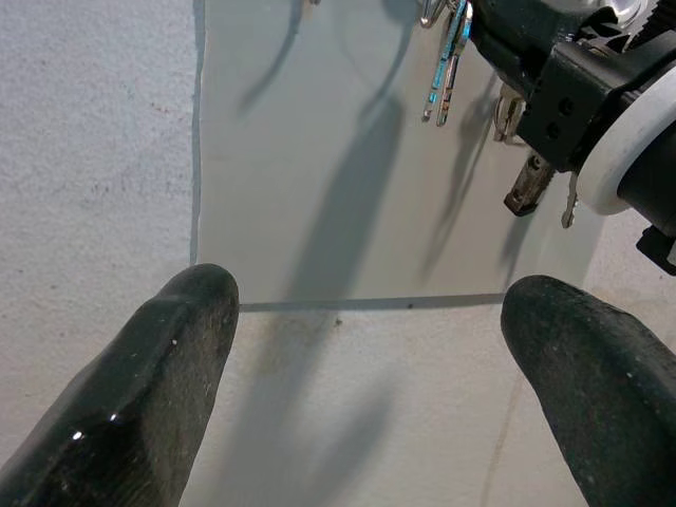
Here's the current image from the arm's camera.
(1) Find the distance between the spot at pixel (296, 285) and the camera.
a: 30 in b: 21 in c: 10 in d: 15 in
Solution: c: 10 in
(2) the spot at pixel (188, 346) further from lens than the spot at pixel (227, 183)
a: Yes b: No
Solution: b: No
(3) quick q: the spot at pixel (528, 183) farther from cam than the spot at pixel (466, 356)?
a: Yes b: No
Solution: b: No
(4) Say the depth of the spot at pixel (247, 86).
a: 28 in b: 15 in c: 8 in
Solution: c: 8 in
